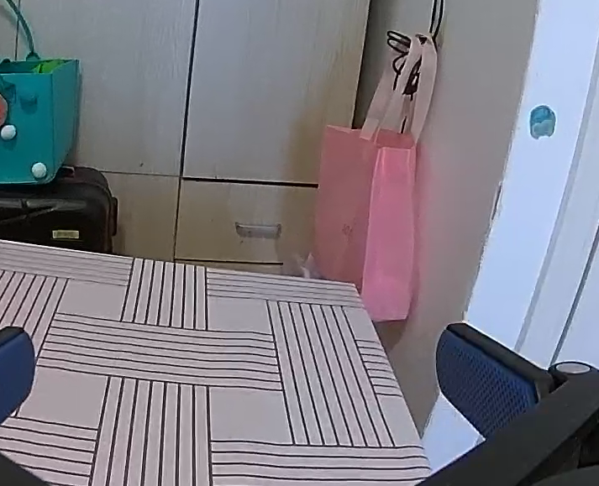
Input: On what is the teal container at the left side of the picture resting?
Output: The teal container is resting on a black case.
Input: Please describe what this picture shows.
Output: The picture shows a room with a table surface covered in a line pattern, a light wooden cabinet, pink bags hanging by the wall, and a teal container on top of a black case, with blue and black gripper fingers at the edges.
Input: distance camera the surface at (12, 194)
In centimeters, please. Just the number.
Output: 100.9
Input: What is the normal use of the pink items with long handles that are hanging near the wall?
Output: They are bags, which are normally used for carrying belongings or shopping.
